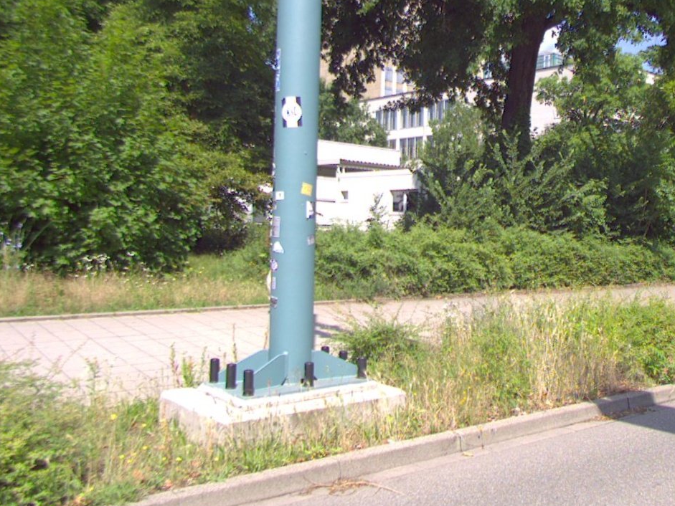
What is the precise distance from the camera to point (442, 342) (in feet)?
21.8

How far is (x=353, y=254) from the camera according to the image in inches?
498

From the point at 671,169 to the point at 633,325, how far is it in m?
14.5

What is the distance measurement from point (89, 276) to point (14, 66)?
3598 millimetres

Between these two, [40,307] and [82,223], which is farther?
[82,223]

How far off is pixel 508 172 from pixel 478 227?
123 inches

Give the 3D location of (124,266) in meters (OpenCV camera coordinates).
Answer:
(-3.27, 0.21, 11.66)

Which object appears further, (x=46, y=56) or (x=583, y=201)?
(x=583, y=201)

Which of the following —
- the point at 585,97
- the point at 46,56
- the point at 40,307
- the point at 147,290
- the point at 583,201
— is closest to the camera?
the point at 40,307

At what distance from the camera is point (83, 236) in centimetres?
1241

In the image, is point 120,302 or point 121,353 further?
point 120,302

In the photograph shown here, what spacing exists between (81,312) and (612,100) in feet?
148

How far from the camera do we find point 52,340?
8.30 metres

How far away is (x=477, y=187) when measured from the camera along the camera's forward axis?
17.7 meters

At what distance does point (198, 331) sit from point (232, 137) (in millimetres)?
12581

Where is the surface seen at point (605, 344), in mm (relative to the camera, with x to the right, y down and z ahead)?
(2681, 889, 6879)

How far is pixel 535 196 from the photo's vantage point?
627 inches

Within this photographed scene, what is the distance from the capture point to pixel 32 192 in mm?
12341

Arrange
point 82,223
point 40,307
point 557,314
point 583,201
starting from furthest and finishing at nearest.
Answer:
point 583,201 → point 82,223 → point 40,307 → point 557,314

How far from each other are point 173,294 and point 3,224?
4.15 metres

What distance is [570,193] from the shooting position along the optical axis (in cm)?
1544

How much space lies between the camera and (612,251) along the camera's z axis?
1598 centimetres

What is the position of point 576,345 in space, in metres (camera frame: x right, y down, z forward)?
(2.28, 0.86, 6.59)
